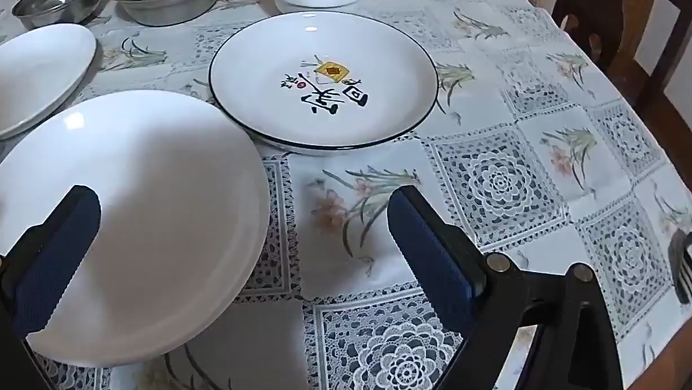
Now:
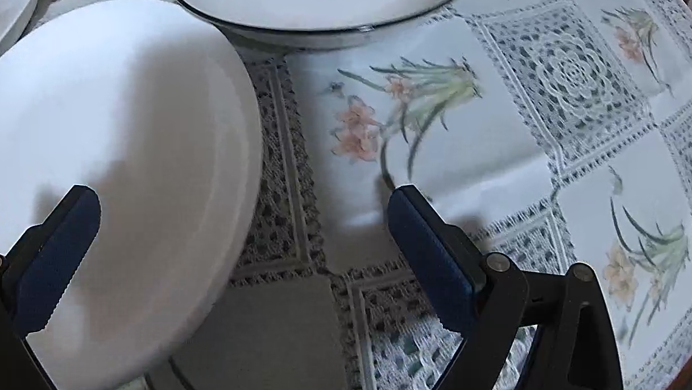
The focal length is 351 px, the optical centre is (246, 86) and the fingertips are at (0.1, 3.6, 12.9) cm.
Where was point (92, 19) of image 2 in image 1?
[141, 103]
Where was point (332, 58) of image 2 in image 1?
[320, 162]
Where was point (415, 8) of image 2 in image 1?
[385, 133]
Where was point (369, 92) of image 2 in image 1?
[341, 188]
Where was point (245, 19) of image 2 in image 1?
[261, 125]
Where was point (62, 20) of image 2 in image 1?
[114, 97]
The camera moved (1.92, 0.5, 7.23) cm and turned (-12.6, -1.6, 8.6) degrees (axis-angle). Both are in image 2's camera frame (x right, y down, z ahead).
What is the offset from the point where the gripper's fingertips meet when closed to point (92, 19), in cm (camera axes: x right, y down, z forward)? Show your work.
Same point in image 1: (141, 103)
Lens distortion: too large to triangulate
Depth by eye: about 18.4 cm
Right of the camera: about -8.8 cm
Down from the camera: about -3.8 cm
Offset = (right, down, depth) - fingertips = (-8.8, -3.8, 18.4) - (0.1, 3.6, 12.9) = (-8.9, -7.4, 5.5) cm
Would the fingertips close on that exact spot? no
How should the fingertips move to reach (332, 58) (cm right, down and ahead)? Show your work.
Same point in image 1: (320, 162)
Lens distortion: too large to triangulate
Depth by eye: about 16.4 cm
Right of the camera = (x - centre x) * depth / focal length = (332 - 246) * 16.4 / 351 = 4.0 cm
Down from the camera = (y - centre y) * depth / focal length = (58 - 86) * 16.4 / 351 = -1.3 cm
Offset = (right, down, depth) - fingertips = (4.0, -1.3, 16.4) - (0.1, 3.6, 12.9) = (3.9, -4.9, 3.5) cm
Would the fingertips close on that exact spot? no
